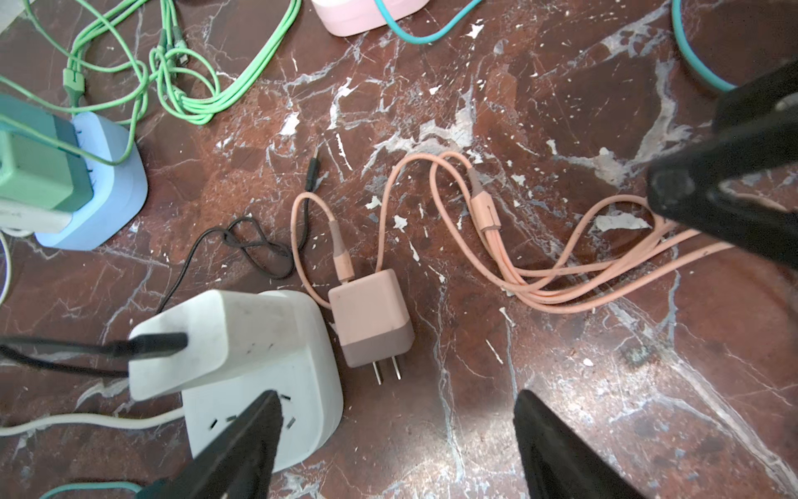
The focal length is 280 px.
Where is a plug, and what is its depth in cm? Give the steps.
Pixel: (367, 302)
Opposite edges: (339, 340), (409, 319)
Size in the image = √((409 − 339)² + (340 − 319)²) = 73 px
Real size ≈ 4.3 cm
Distance = focal length × real size ÷ size in the image = 280 × 4.3 ÷ 73 = 16.5 cm
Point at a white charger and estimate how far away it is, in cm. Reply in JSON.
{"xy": [259, 347], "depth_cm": 13.1}
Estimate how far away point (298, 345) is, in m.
0.16
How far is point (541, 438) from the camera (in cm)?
7.6
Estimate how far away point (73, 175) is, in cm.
22.2
